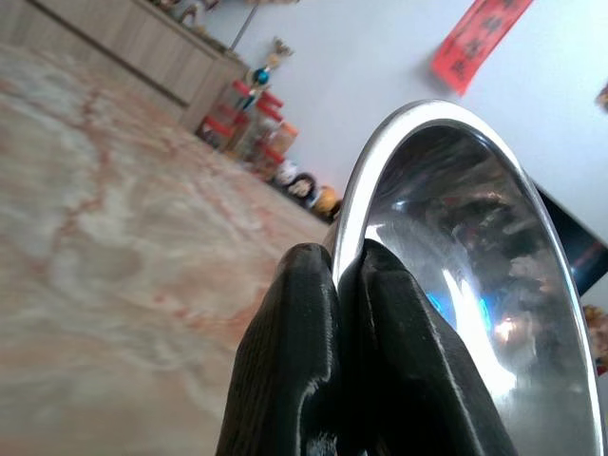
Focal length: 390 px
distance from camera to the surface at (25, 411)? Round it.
Approx. 20 centimeters.
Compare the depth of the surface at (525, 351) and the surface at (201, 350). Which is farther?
The surface at (201, 350).
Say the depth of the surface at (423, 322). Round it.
Approx. 6 centimeters.
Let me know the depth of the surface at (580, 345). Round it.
Approx. 18 centimeters.
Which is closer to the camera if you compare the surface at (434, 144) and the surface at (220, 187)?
The surface at (434, 144).
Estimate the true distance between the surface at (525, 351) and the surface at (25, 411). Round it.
Approx. 25 centimeters.
